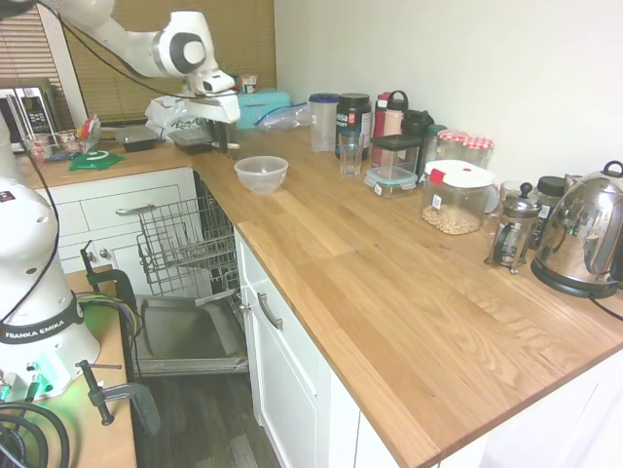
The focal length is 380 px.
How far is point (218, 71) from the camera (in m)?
0.962
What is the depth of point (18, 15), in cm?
50.7
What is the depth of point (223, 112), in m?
0.964
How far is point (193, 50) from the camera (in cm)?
85.4
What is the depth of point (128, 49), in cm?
84.7
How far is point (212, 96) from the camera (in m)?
0.945
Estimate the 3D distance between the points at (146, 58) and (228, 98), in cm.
19.6
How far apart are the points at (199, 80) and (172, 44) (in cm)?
12.3
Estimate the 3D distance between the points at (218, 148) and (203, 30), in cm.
30.0
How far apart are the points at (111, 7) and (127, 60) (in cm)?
20.5
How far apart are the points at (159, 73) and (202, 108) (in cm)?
15.7
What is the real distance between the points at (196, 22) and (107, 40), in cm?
19.9
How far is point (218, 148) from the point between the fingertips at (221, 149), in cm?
1.0
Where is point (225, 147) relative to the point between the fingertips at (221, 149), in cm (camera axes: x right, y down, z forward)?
1.2, -0.4, -0.5
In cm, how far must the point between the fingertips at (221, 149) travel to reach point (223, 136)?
4.5
